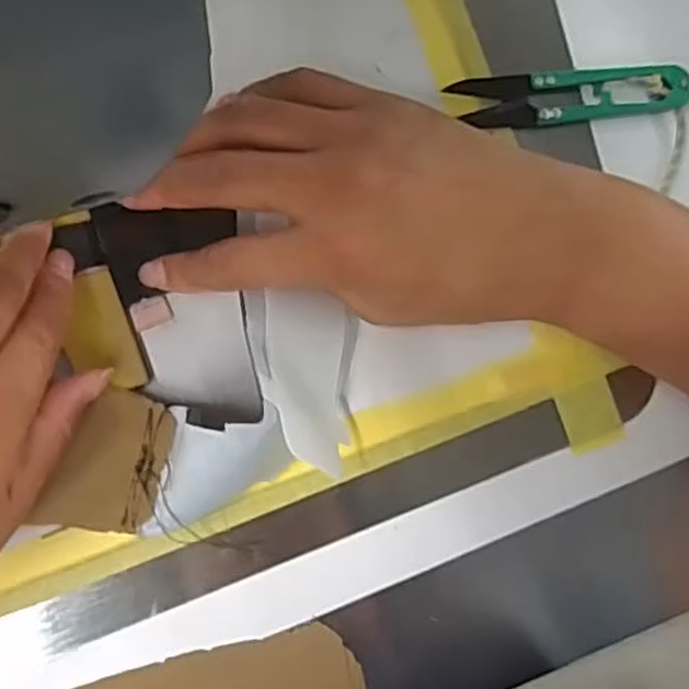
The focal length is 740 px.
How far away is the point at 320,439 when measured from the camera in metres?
0.271

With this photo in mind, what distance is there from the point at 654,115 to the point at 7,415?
287 millimetres

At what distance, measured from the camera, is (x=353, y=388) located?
0.303m

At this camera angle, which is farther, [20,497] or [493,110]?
[493,110]

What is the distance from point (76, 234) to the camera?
11.34 inches

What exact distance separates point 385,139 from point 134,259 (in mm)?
109

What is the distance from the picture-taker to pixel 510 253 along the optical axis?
0.258 metres

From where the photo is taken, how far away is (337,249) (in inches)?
9.90

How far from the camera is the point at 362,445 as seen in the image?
11.85 inches

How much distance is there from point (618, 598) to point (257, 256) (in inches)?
12.00

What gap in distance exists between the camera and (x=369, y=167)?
0.252m

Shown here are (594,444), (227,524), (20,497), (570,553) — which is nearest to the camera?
(20,497)

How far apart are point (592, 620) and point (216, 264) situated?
1.030ft

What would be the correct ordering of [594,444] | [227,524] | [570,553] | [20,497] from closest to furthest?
[20,497]
[227,524]
[594,444]
[570,553]

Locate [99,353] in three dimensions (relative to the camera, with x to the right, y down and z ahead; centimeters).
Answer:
(-9.4, 0.3, 28.2)

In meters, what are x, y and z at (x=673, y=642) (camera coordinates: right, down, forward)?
(0.143, 0.130, 0.324)

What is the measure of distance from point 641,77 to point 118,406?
25.7 cm

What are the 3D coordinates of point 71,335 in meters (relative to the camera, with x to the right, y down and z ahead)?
(-0.103, -0.003, 0.278)

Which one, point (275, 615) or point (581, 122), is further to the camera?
point (581, 122)

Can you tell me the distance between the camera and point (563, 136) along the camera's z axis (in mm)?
329

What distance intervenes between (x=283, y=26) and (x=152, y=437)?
0.178 metres

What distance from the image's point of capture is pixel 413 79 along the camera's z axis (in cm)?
31.9

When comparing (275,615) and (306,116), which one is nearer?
(306,116)
